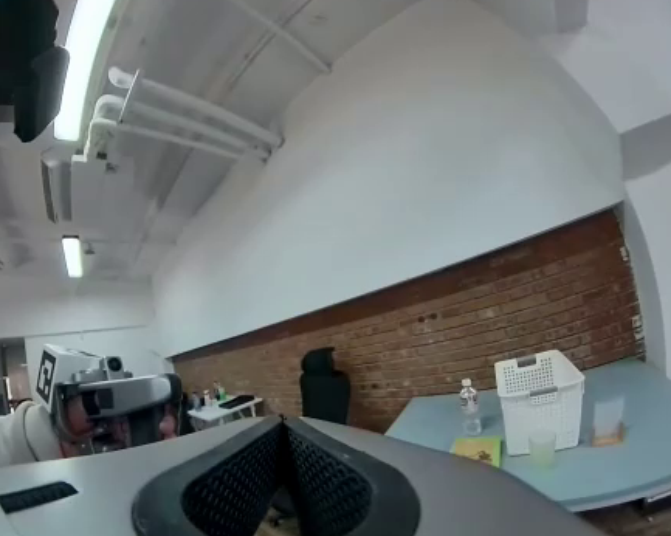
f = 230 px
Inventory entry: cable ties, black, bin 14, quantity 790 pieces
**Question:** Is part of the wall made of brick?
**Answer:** Yes, the lower part of the wall is brick.

**Question:** Estimate how far from the lens the surface at (368, 98) is.
**Answer:** I'd estimate 4.6 feet.

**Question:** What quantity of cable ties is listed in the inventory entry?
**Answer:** 790 pieces

**Question:** If you measured from the camera, would the surface at (126, 189) or the surface at (72, 329) be closer?
**Answer:** That would be the surface at (126, 189).

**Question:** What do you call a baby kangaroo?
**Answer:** A joey

**Question:** 0.1 feet — is the surface at (223, 434) closer than that to the camera? True or false?
**Answer:** false

**Question:** If you measured from the camera, would the surface at (309, 344) or the black chair at (320, 366) be closer?
**Answer:** That's the black chair at (320, 366).

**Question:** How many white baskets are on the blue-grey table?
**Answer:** There is one white basket on the table.

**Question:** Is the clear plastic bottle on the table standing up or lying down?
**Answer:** The bottle is standing upright.

